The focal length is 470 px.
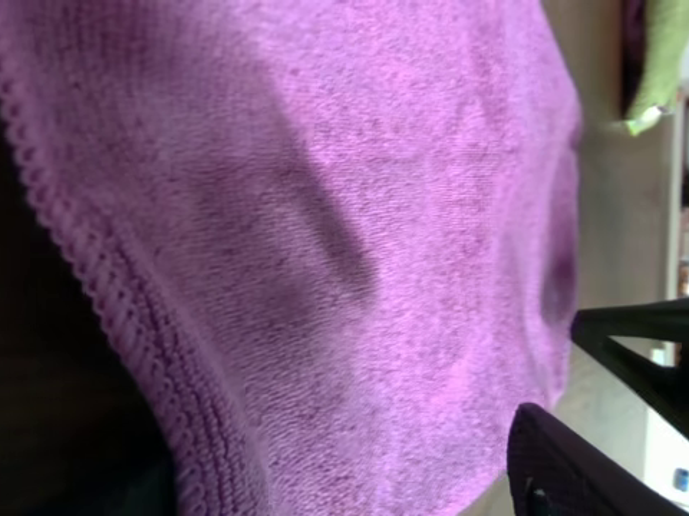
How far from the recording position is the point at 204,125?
95 mm

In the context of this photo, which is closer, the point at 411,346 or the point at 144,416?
the point at 144,416

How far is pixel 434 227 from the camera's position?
0.159 m

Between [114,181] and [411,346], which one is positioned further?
[411,346]

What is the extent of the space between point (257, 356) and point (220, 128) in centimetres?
5.0

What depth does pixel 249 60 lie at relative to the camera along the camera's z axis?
0.332 ft

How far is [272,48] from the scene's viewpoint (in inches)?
4.17

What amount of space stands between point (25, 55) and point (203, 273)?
0.152 ft

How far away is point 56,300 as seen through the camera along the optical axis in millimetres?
79

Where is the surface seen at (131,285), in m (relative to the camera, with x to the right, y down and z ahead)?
(-0.036, 0.005, 0.080)

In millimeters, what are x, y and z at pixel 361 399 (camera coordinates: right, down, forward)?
(5, 40, 131)

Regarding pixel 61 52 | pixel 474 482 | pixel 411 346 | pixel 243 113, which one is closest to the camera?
pixel 61 52

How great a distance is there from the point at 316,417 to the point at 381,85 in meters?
0.094

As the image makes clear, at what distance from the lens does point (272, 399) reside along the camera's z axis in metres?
0.108

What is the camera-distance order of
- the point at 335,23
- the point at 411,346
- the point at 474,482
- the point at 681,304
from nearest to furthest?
the point at 335,23, the point at 411,346, the point at 474,482, the point at 681,304

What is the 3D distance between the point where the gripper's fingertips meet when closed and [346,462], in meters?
0.039

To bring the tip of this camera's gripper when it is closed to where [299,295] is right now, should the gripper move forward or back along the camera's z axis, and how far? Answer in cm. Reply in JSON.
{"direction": "forward", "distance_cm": 1.9}

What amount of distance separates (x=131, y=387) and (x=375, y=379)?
2.71 inches

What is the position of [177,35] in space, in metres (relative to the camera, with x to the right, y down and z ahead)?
(-0.032, -0.042, 0.090)

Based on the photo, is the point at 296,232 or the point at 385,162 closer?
the point at 296,232

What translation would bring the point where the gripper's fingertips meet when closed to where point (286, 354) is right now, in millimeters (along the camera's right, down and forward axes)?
(-17, -11, 17)

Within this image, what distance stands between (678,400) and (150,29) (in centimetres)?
26.8

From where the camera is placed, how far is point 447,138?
6.47 inches

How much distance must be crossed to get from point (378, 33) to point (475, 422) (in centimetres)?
14.3

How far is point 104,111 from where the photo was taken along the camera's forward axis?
0.269 feet

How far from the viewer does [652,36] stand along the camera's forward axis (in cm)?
42.8

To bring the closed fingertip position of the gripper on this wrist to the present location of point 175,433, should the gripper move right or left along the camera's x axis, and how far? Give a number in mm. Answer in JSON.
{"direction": "left", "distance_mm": 31}
